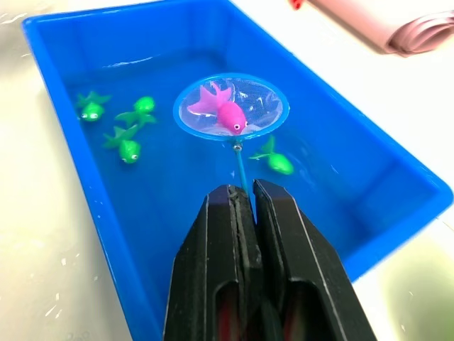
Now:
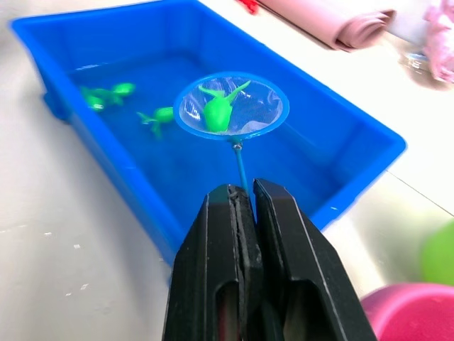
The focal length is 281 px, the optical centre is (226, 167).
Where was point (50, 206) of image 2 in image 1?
[45, 215]
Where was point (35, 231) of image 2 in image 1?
[26, 240]
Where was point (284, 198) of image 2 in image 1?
on the gripper
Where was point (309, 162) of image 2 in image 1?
[330, 193]
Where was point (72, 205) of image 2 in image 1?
[66, 216]
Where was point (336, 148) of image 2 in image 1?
[363, 183]
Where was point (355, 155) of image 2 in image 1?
[384, 197]
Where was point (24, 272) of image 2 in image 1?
[7, 284]
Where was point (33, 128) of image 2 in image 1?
[45, 128]
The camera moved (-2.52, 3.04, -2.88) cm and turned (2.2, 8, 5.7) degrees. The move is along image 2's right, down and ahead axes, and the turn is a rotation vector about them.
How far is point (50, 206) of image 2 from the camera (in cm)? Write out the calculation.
In image 1: (45, 215)
Lens distortion: small
Without the rotation = (45, 215) rotated by (-2.2, -8, -5.7) degrees = (-11, 254)
Disparity in x = -11 - 50 = -61 px
Pixels from centre = -11 - 226 = -237 px
Depth = (focal length · move right - pixels from centre · move ahead) / disparity = (281 · (-2.52) - (-237) · (-2.88)) / (-61) = (-708.12 - 682.56) / (-61) = -1390.68 / (-61) = 22.8 cm
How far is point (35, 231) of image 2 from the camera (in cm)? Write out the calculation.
In image 1: (26, 240)
Lens distortion: small
Without the rotation = (26, 240) rotated by (-2.2, -8, -5.7) degrees = (-33, 286)
Disparity in x = -33 - 35 = -68 px
Pixels from centre = -33 - 226 = -259 px
Depth = (focal length · move right - pixels from centre · move ahead) / disparity = (281 · (-2.52) - (-259) · (-2.88)) / (-68) = (-708.12 - 745.92) / (-68) = -1454.04 / (-68) = 21.4 cm
